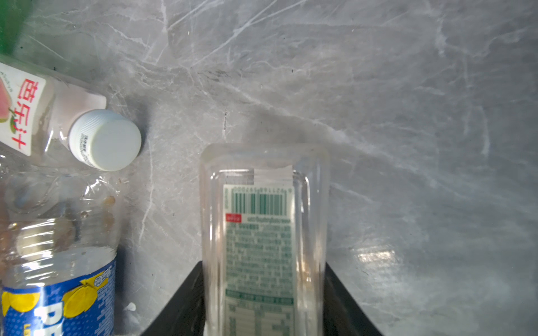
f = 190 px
Query: Does the spot at x=92, y=69 fall at a range of less than 40 cm from the camera?
Result: Yes
Query: How far is the spot at x=217, y=121 from me, looking through this camera (cm)? Round it.
Result: 15 cm
Query: I'd like to know the distance between the spot at x=92, y=266 and the spot at x=130, y=307. Answer in cm. Round it.
Result: 6 cm
Query: Of the spot at x=144, y=66 and the spot at x=404, y=13, which has the smaller depth?
Result: The spot at x=404, y=13
Query: Which of these two is further from the camera: the spot at x=92, y=266, the spot at x=130, y=307?
Result: The spot at x=130, y=307
